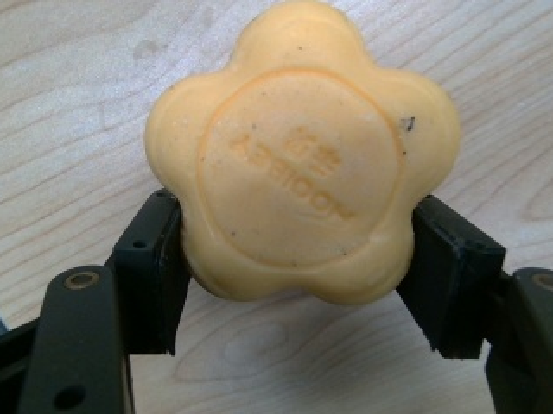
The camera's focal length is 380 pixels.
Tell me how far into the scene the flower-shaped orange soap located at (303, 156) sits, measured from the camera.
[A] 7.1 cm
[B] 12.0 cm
A
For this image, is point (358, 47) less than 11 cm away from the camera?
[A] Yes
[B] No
A
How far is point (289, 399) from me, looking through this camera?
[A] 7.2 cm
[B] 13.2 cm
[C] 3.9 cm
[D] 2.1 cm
B
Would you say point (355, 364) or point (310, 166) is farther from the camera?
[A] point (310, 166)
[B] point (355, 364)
B
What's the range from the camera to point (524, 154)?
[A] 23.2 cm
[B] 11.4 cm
B
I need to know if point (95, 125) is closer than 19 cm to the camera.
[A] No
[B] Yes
B
